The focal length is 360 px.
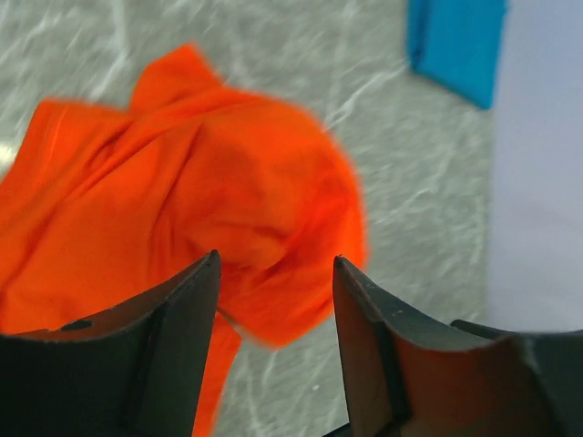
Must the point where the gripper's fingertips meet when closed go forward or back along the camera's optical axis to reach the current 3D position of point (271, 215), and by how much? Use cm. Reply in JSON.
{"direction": "forward", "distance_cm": 15.4}

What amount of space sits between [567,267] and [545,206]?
0.107 metres

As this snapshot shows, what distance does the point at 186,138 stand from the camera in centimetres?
26.2

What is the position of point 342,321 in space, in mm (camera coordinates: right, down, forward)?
(18, 35, 125)

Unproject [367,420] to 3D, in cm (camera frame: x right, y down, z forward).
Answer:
(1.9, 4.8, 8.5)

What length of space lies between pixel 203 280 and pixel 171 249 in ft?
0.584

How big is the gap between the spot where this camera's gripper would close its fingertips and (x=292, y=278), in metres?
0.219

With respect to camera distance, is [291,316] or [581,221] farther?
[581,221]

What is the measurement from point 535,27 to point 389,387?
30.48 inches

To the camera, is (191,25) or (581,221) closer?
(191,25)

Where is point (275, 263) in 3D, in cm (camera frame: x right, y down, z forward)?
(-1.5, 4.3, 35.7)

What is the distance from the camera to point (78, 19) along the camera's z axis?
28.2 centimetres

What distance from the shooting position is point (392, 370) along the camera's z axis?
64 millimetres

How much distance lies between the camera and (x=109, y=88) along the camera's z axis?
0.979 ft

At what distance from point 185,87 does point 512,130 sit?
600 millimetres

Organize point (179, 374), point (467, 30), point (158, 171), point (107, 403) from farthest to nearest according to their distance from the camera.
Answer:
point (467, 30) > point (158, 171) > point (179, 374) > point (107, 403)

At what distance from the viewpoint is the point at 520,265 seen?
0.648 m

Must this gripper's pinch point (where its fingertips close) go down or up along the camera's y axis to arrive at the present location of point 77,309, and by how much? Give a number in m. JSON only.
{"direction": "down", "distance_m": 0.048}

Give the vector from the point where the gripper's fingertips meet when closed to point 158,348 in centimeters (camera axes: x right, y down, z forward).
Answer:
(-2.5, 1.2, -6.7)

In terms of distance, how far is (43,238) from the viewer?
248mm

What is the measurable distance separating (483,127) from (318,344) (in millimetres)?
489

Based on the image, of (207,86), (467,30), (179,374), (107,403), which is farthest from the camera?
(467,30)

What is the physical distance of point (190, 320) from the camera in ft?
0.349

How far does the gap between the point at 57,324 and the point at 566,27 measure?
2.633 feet

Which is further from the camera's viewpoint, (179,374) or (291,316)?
(291,316)

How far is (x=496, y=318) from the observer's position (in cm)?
69.4

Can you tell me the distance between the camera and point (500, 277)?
0.679m
